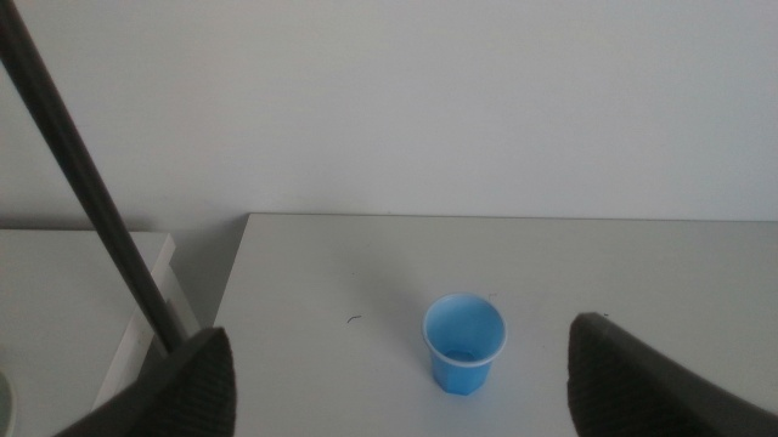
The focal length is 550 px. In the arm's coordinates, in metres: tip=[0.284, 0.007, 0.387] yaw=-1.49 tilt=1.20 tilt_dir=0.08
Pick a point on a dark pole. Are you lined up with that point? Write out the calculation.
Dark pole: at (22, 61)
Going straight down, the gripper lands: below the image
Error right in the image ~ -0.194 m
Error up in the image ~ 0.205 m
Image right, in the arm's axes = (cos(yaw), sin(yaw)) = (cos(-1.49), sin(-1.49)) = (0.081, -0.997)
Image up, in the arm's axes = (-sin(yaw), cos(yaw)) = (0.997, 0.081)
Move = error right * image right + error up * image up = -0.194 * (0.081, -0.997) + 0.205 * (0.997, 0.081) = (0.189, 0.210) m
Target = tip + move = (0.284, 0.007) + (0.189, 0.210) = (0.473, 0.217) m
Distance to move = sqrt(0.189**2 + 0.210**2) = 0.283 m
Lined up (within 0.02 m)? 0.283 >= 0.02, so no
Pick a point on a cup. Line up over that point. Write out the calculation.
Cup: at (463, 327)
Going straight down, the gripper lands: below the image
Error right in the image ~ 0.059 m
Error up in the image ~ 0.230 m
Image right, in the arm's axes = (cos(yaw), sin(yaw)) = (cos(-1.49), sin(-1.49)) = (0.081, -0.997)
Image up, in the arm's axes = (-sin(yaw), cos(yaw)) = (0.997, 0.081)
Move = error right * image right + error up * image up = 0.059 * (0.081, -0.997) + 0.230 * (0.997, 0.081) = (0.234, -0.040) m
Target = tip + move = (0.284, 0.007) + (0.234, -0.040) = (0.518, -0.033) m
Distance to move = sqrt(0.234**2 + (-0.040)**2) = 0.237 m
Lined up already (within 0.02 m)? 0.237 >= 0.02, so no
